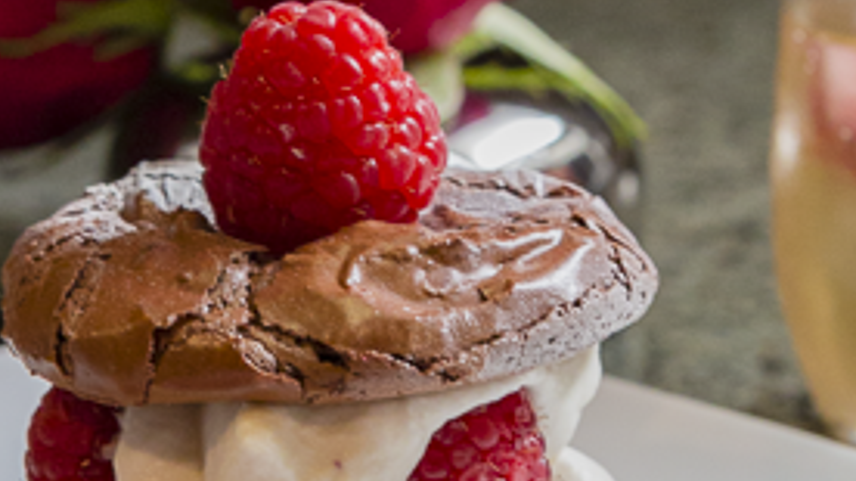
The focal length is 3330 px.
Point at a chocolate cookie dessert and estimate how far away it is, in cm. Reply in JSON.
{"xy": [321, 426], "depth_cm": 31.4}
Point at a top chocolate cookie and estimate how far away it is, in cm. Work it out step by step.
Pixel: (321, 296)
Edges: (4, 308), (655, 277)
Size in the image = √((655 - 4)² + (308 - 277)²) = 652 px
True size ≈ 6.2 cm
Depth = focal length · true size / size in the image = 3330 · 6.2 / 652 = 31.7 cm
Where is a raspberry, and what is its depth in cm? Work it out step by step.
Pixel: (317, 128)
Edges: (252, 240), (379, 23)
Size in the image = √((379 - 252)² + (240 - 23)²) = 251 px
True size ≈ 2.4 cm
Depth = focal length · true size / size in the image = 3330 · 2.4 / 251 = 31.8 cm
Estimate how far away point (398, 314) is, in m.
0.310
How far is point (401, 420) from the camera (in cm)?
31.4
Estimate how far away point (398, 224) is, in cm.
32.8
